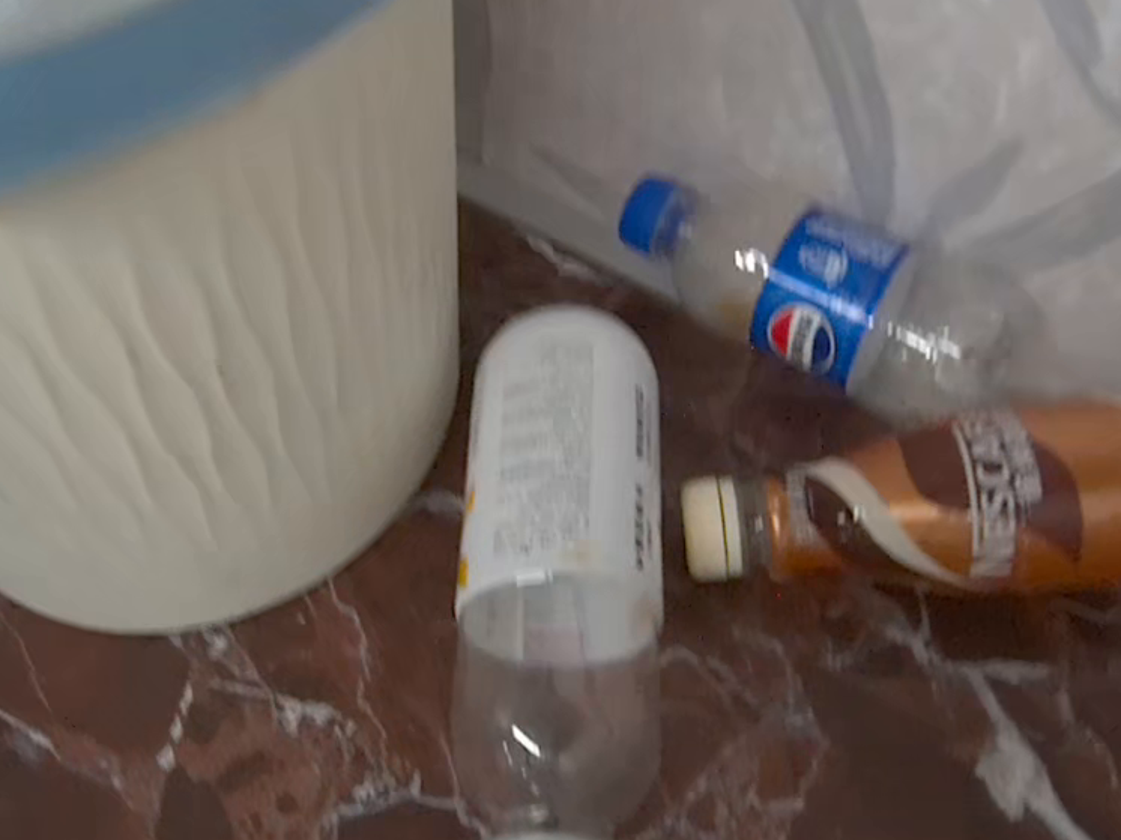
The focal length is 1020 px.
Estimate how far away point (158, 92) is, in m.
0.187
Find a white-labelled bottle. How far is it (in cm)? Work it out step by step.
Position in the image: (553, 696)
Edges: (459, 621), (659, 625)
Span in the image = √((659 − 459)² + (625 − 621)²) = 200 px
Real span ≈ 6.0 cm
Depth = focal length × real span ÷ span in the image = 1020 × 6.0 ÷ 200 = 30.6 cm
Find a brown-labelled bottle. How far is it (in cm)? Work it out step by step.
Position in the image: (1045, 496)
Edges: (947, 420), (962, 593)
Span in the image = √((962 − 947)² + (593 − 420)²) = 174 px
Real span ≈ 5.3 cm
Depth = focal length × real span ÷ span in the image = 1020 × 5.3 ÷ 174 = 31.1 cm
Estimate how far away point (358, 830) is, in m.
0.328
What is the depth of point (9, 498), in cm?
28.6
